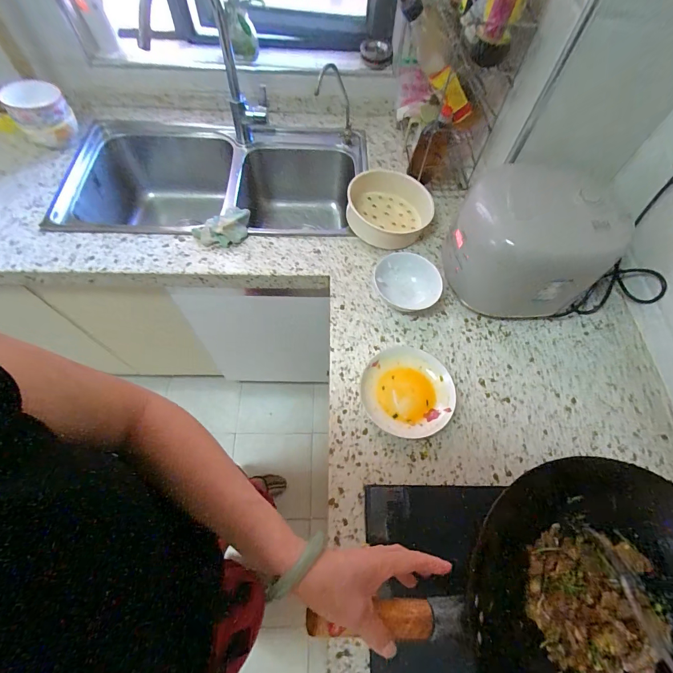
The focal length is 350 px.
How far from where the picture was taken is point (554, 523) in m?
0.462

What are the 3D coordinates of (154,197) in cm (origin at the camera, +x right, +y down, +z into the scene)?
(-55.9, -42.9, 107.4)

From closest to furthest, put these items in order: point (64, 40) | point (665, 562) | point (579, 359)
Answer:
point (665, 562) < point (579, 359) < point (64, 40)

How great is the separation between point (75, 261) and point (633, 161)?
116.8 centimetres

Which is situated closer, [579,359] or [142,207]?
[579,359]

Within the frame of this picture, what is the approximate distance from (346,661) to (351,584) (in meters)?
0.269

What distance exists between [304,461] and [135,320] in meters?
0.798

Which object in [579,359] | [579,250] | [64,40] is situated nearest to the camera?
[579,250]

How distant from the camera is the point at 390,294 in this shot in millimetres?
708

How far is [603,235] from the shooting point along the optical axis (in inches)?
22.26

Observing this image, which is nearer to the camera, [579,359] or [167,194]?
[579,359]

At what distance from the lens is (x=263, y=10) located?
95.3 cm

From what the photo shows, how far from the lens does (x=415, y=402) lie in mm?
631

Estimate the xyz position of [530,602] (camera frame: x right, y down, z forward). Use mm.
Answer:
(240, 329, 431)

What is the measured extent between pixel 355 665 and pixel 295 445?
3.013 feet

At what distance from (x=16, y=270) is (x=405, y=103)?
1021mm

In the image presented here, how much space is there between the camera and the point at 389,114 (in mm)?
1009

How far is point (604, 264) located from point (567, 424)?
282 mm

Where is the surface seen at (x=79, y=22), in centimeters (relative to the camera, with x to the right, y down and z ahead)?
(-62.3, -76.1, 84.5)

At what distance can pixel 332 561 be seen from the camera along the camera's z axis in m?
0.313

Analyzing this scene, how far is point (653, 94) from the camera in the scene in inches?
24.59

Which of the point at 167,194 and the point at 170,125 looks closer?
the point at 170,125

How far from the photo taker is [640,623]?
420 millimetres
